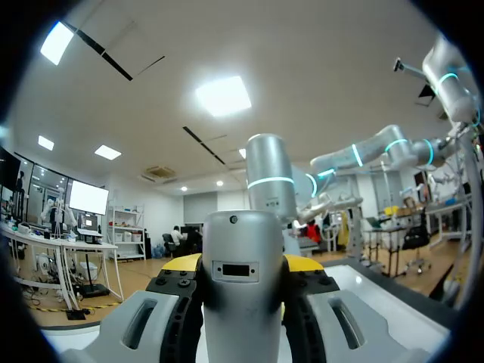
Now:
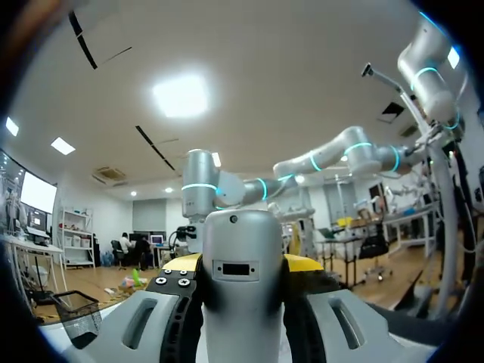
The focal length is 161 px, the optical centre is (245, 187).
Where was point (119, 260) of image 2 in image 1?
[170, 252]
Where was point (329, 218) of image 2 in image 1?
[376, 207]
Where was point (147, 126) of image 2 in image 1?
[193, 126]
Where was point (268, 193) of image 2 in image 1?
[318, 186]
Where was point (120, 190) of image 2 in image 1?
[170, 186]
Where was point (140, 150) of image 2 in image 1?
[189, 148]
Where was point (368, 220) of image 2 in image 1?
[413, 209]
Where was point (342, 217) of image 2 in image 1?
[388, 205]
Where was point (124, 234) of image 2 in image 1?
[175, 227]
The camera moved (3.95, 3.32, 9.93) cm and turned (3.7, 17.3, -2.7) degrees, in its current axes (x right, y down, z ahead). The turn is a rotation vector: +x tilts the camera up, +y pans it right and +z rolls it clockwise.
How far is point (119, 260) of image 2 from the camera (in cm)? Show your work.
Match in image 1: (170, 252)
Lens distortion: too large to triangulate
Depth by eye ≈ 323.8 cm
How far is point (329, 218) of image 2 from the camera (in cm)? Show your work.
Match in image 1: (376, 207)
Lens distortion: too large to triangulate
Depth by eye ≈ 460.5 cm
